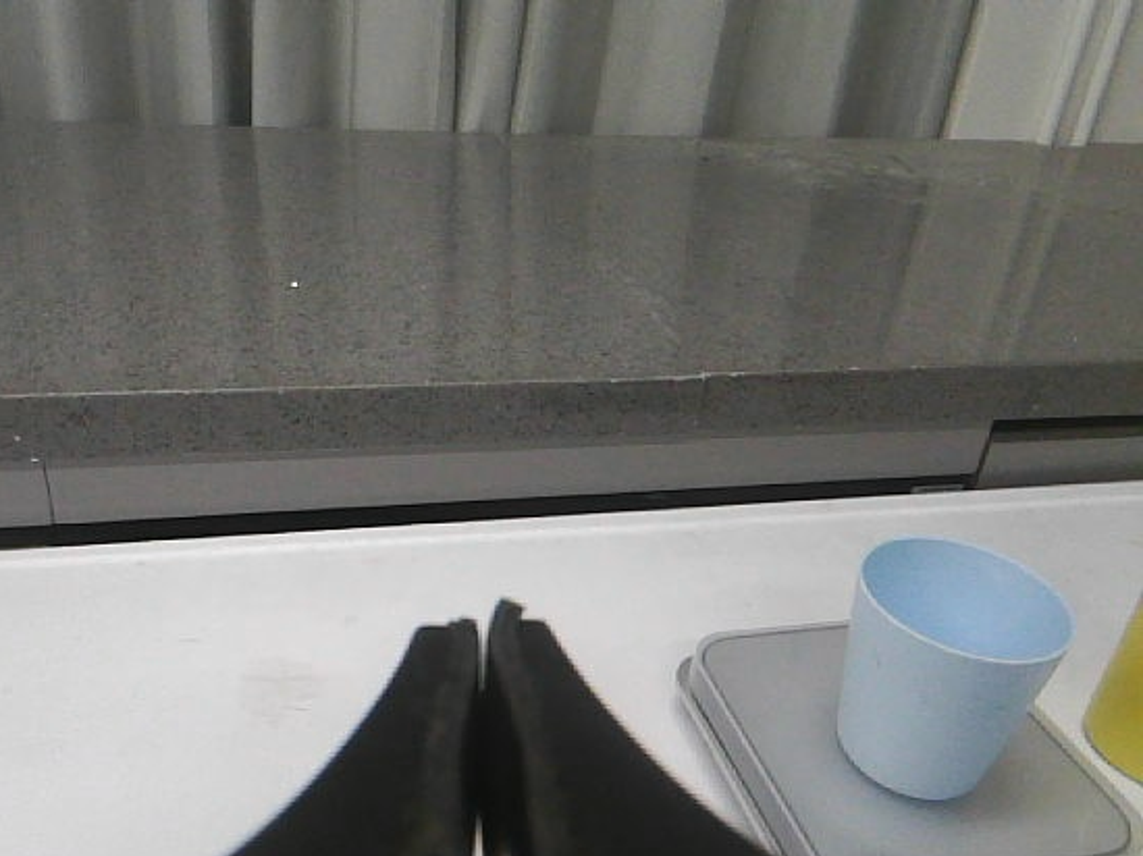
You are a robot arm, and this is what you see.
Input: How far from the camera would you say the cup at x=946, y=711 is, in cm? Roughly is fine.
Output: Roughly 37cm from the viewpoint.
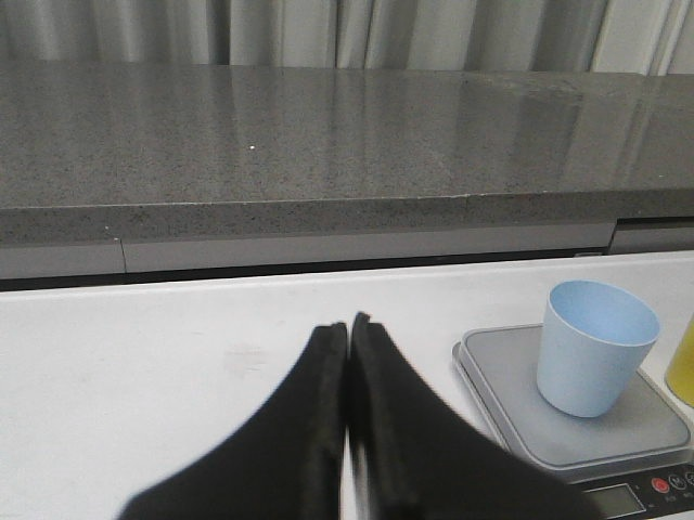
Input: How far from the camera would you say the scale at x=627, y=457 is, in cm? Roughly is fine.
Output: Roughly 37cm from the viewpoint.
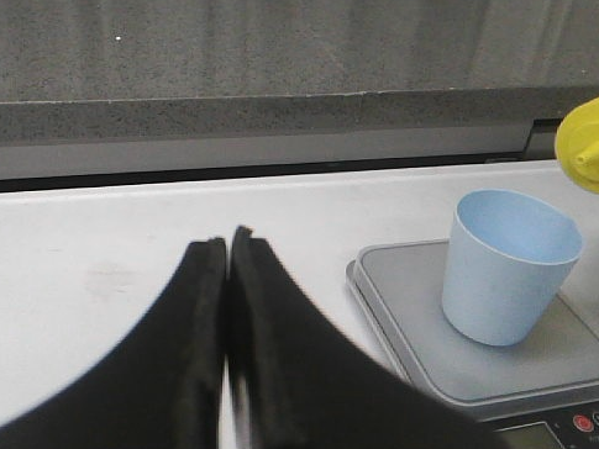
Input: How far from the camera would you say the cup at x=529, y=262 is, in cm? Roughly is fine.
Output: Roughly 34cm from the viewpoint.
